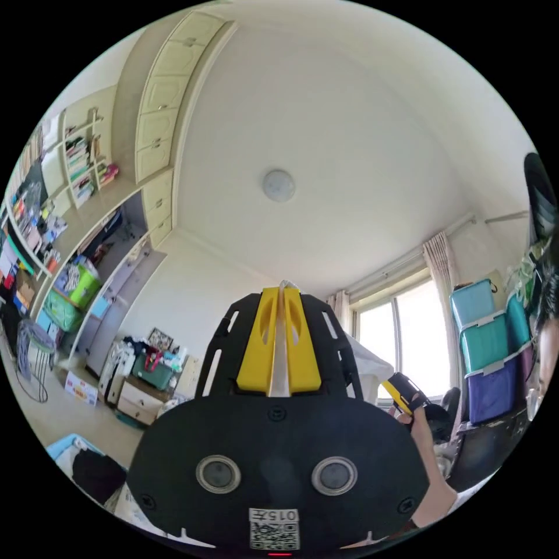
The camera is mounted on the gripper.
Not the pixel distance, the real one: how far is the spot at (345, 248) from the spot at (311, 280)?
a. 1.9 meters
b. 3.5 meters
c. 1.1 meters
c
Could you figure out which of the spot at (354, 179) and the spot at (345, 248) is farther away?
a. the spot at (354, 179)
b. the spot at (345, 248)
b
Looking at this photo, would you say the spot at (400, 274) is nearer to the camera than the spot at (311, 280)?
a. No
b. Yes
b
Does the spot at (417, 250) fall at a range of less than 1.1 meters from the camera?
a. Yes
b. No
b
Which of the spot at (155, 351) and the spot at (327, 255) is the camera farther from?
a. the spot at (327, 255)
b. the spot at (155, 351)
a
